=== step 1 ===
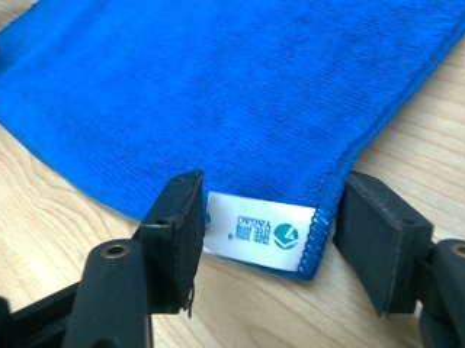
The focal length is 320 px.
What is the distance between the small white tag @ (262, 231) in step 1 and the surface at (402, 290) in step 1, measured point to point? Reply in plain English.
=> ~0.044 metres
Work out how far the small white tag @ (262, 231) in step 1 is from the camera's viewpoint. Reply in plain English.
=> Somewhere near 0.101 metres.
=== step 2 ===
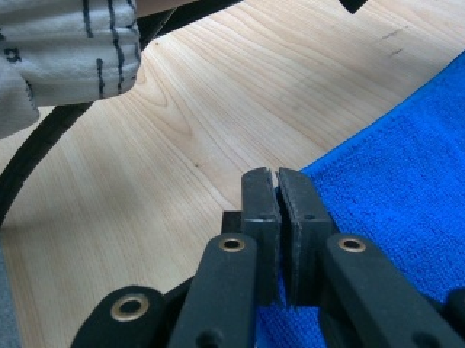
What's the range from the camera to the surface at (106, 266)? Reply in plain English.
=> Depth: 0.167 metres.
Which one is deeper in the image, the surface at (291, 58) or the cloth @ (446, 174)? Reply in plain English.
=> Looks like the surface at (291, 58).
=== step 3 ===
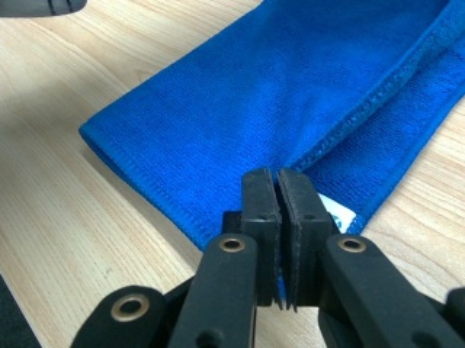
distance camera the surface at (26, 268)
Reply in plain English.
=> Looks like 0.151 metres.
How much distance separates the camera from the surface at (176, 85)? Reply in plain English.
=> The depth is 0.197 metres.
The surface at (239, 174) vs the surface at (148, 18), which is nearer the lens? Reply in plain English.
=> Looks like the surface at (239, 174).
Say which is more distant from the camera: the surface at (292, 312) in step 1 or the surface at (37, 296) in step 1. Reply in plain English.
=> Probably the surface at (37, 296) in step 1.
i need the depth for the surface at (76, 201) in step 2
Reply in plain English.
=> The surface at (76, 201) in step 2 sits about 0.196 metres away.
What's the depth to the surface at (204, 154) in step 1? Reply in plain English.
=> It's about 0.142 metres away.
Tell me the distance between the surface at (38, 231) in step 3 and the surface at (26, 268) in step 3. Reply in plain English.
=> It's about 0.019 metres.
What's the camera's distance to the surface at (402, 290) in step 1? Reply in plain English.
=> 0.070 metres.
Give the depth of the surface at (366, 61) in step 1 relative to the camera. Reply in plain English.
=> About 0.134 metres.
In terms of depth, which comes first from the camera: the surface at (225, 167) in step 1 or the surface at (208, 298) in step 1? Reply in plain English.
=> The surface at (208, 298) in step 1 sits closer.
